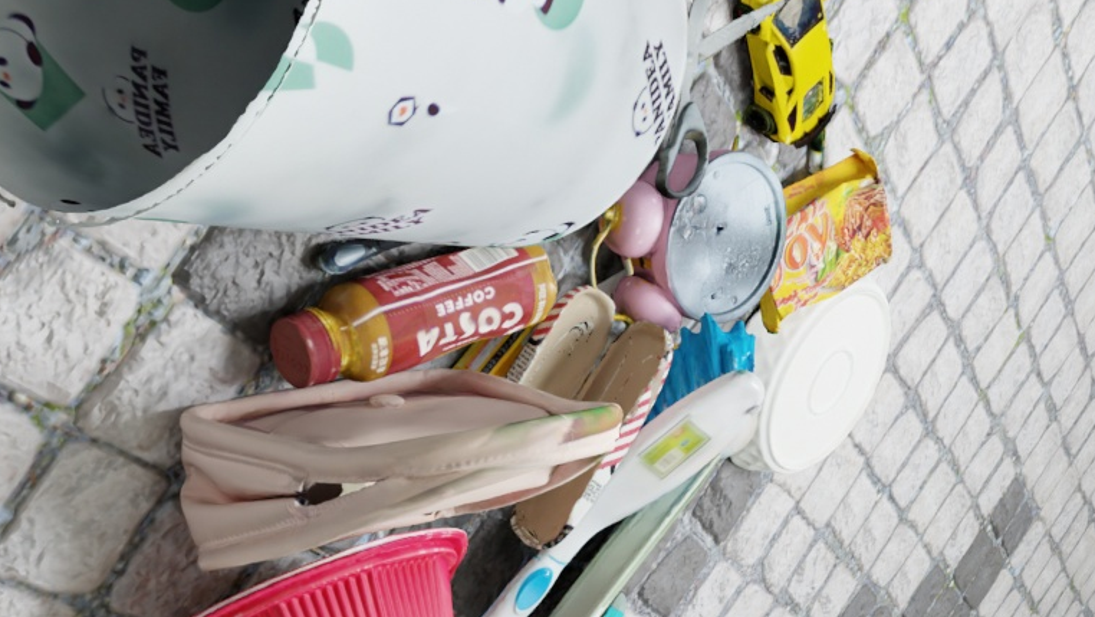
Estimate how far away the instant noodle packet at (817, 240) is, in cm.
102.9
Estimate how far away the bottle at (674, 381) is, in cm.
96.9
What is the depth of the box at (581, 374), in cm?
82.9
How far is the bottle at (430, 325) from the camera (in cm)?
75.5
